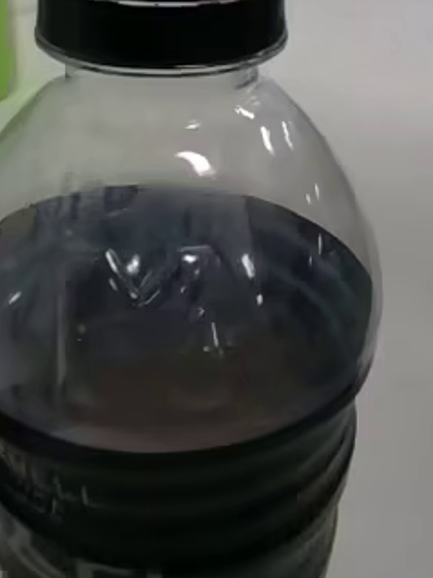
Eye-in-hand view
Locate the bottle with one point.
(160, 370)
